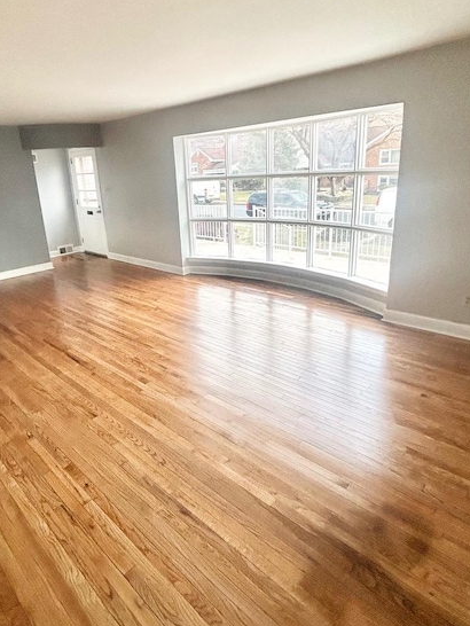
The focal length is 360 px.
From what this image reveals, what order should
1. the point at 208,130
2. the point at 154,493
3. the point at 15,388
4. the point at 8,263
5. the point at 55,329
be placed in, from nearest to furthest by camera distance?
the point at 154,493 → the point at 15,388 → the point at 55,329 → the point at 208,130 → the point at 8,263

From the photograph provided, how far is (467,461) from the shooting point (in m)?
2.14

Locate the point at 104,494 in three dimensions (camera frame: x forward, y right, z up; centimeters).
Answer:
(186, -69, -93)

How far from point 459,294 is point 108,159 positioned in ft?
18.8

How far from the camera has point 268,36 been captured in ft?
7.94

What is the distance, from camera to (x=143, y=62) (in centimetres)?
272

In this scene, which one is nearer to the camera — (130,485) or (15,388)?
(130,485)

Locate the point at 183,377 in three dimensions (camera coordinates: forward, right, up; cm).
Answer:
(290, -43, -50)

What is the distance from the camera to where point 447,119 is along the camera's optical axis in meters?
3.13

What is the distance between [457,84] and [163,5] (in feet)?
8.15

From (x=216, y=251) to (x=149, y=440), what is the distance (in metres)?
4.05

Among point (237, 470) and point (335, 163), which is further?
point (335, 163)

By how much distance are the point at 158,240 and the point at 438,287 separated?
4111 mm

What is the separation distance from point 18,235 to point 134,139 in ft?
8.60

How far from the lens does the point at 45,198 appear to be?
22.7 feet

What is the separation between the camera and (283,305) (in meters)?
4.42

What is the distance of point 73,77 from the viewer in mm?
2924

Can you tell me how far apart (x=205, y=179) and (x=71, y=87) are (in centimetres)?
240

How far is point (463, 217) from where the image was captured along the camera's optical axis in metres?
3.28

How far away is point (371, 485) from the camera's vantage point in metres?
1.98

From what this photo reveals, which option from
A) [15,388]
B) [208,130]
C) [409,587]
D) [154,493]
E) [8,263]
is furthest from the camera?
[8,263]

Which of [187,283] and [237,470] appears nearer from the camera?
[237,470]

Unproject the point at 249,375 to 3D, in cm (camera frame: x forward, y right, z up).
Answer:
(294, 9, -48)
